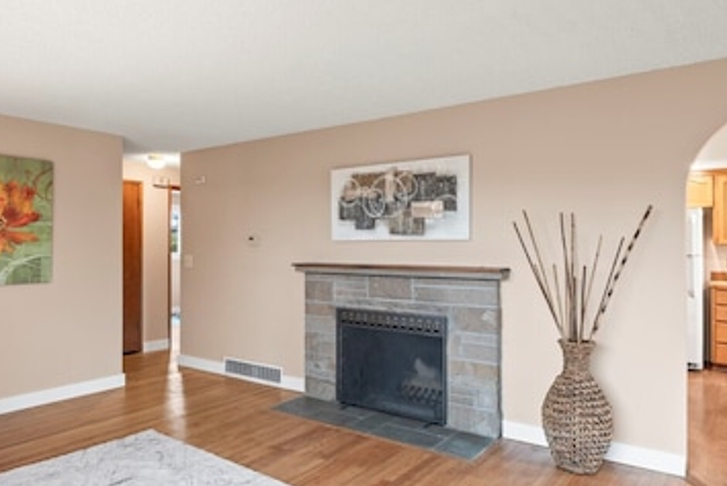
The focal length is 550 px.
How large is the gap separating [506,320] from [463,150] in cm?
128

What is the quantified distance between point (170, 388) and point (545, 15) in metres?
4.30

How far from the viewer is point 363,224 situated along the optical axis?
15.3ft

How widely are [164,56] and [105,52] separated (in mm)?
314

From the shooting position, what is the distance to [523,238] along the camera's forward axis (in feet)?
13.0

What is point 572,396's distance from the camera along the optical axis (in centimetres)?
345

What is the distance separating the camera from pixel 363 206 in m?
4.65

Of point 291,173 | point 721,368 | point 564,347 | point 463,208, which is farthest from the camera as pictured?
point 721,368

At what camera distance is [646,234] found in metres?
3.55

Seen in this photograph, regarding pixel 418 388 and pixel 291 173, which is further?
pixel 291 173

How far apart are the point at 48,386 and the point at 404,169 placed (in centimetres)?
352

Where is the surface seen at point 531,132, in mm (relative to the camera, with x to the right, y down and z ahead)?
(1130, -767, 3915)

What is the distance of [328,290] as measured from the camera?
15.6 feet

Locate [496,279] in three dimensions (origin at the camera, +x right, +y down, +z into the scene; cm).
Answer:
(91, 26, 398)

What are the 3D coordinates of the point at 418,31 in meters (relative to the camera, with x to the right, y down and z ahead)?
(0.26, -1.05, 2.74)

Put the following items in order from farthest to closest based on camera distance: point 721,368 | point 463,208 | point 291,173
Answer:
1. point 721,368
2. point 291,173
3. point 463,208

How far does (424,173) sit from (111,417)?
3104 mm

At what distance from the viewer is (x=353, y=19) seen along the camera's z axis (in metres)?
2.55

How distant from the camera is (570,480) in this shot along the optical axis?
10.9 feet

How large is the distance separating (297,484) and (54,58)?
2.76 m

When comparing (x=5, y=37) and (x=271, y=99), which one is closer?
(x=5, y=37)

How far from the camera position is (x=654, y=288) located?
3535 mm

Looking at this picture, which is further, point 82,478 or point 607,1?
point 82,478
